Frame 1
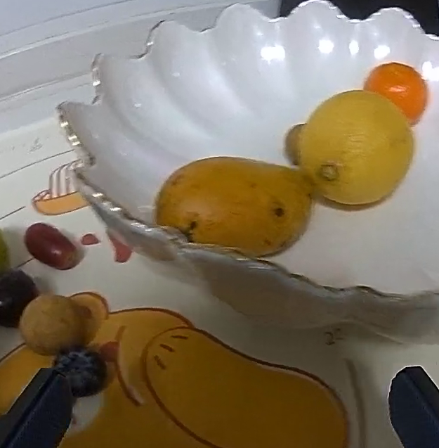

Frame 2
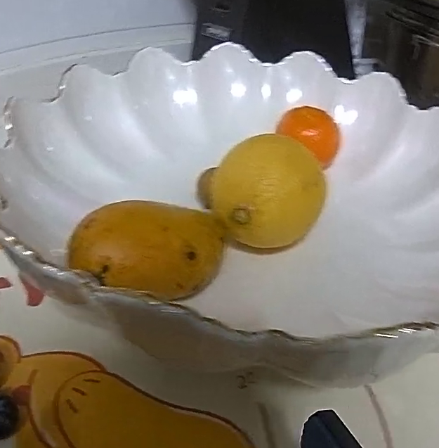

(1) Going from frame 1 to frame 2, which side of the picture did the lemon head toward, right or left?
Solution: Left.
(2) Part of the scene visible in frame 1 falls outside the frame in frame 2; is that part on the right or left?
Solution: Left.
